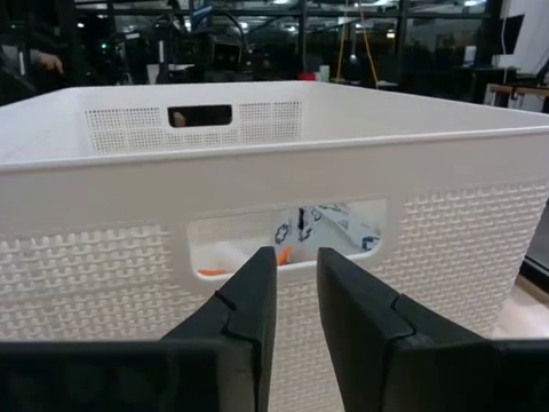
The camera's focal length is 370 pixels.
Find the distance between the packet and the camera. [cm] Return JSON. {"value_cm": 33.6}
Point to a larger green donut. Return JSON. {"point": null}
